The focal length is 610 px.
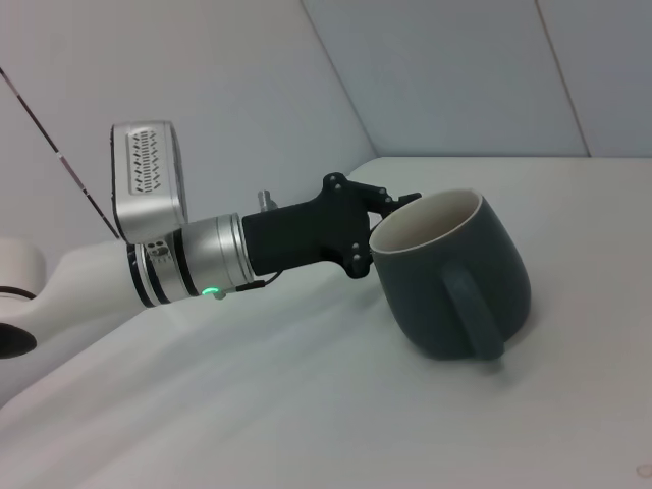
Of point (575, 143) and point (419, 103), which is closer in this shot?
point (575, 143)

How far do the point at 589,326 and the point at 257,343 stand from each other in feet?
1.003

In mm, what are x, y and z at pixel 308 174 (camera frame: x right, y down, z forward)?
(-38, -109, 937)

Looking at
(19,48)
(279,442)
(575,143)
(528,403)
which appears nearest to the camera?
(528,403)

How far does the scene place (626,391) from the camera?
0.329 metres

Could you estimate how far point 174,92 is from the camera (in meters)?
0.823

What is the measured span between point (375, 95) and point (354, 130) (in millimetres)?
104

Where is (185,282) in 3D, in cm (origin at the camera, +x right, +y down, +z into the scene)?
(-11.8, 3.0, 49.8)

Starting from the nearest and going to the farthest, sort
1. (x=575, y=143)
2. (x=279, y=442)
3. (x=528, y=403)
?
1. (x=528, y=403)
2. (x=279, y=442)
3. (x=575, y=143)

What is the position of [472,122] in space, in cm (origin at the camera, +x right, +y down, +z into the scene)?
(16.1, -14.3, 71.7)

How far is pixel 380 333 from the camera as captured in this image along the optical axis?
492mm

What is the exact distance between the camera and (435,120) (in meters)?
0.777

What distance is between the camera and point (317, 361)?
502 mm

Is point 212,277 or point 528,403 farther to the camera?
point 212,277

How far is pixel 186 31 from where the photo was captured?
81.7 cm

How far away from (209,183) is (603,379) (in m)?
0.636

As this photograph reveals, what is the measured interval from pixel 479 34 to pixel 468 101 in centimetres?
9.3

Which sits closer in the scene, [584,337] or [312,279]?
[584,337]

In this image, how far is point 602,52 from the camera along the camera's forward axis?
1.689 feet

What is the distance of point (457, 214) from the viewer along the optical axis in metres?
0.456

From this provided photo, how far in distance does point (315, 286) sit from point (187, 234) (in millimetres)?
175

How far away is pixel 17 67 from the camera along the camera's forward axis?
0.736 metres

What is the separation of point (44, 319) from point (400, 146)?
1.829 ft
